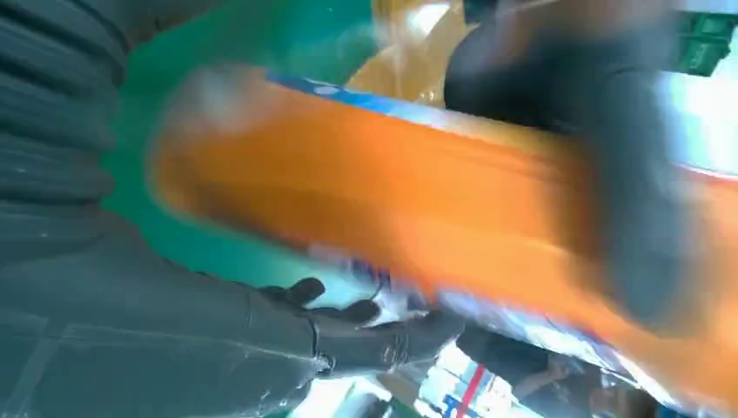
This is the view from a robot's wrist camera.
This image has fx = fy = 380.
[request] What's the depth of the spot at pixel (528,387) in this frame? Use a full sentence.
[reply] From the viewpoint of this photo, the spot at pixel (528,387) is 2.252 meters away.
